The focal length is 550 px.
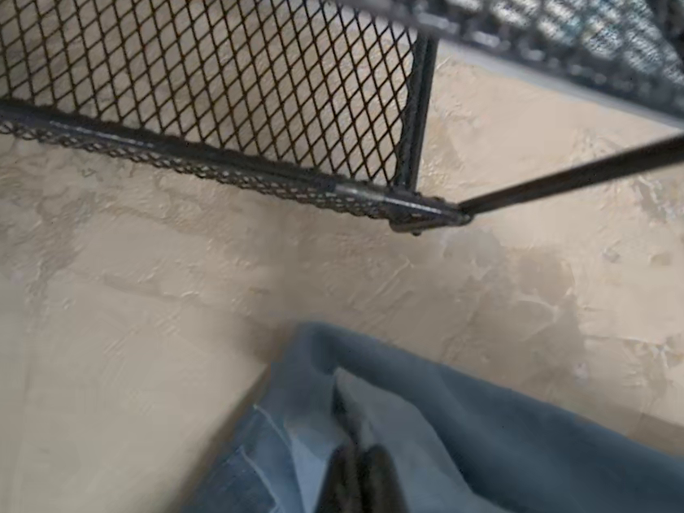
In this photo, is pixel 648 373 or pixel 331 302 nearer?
pixel 331 302

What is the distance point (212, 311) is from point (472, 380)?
11.0 centimetres

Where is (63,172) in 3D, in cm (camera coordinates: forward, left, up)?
(20.8, 10.5, 3.1)

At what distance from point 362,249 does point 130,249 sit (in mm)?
91

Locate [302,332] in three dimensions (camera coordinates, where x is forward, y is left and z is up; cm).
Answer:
(22.3, 1.5, -2.6)

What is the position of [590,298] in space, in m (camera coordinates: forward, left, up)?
(0.260, -0.117, -0.017)

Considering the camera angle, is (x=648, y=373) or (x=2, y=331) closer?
(x=2, y=331)

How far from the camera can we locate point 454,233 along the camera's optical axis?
0.246 metres

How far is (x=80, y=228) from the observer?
0.208 meters

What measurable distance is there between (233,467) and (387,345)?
71 millimetres

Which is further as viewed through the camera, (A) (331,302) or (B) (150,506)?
(A) (331,302)

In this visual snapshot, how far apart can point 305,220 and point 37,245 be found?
0.324 ft

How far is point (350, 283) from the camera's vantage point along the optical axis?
232 mm

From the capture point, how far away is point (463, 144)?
25.2 cm

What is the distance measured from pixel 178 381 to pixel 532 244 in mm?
162

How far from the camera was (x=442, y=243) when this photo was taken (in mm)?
244

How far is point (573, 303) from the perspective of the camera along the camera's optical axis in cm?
25.7

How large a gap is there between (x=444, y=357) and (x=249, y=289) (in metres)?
0.086

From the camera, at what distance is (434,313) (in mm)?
240

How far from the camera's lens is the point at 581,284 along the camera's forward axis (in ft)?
0.850

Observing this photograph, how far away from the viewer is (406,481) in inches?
7.74
